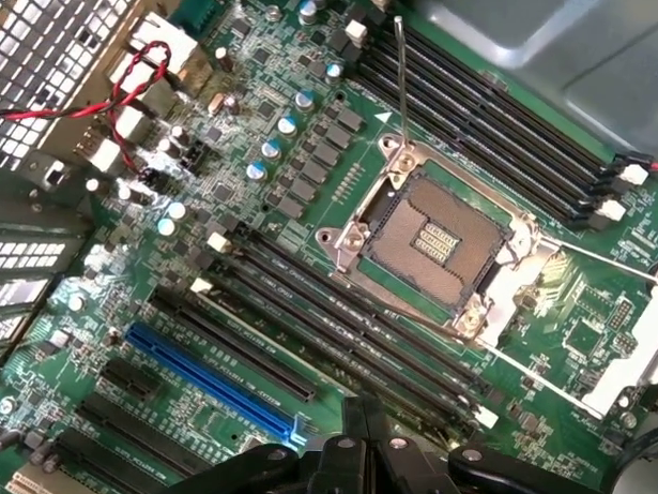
The z-distance from the camera to point (429, 247) is 21.0cm.
The z-distance from the camera to the open CPU socket located at (439, 238) is 21.1cm.
The z-distance from the camera to point (48, 190) is 17.8cm.
The z-distance from the camera to point (249, 284) is 20.2cm.
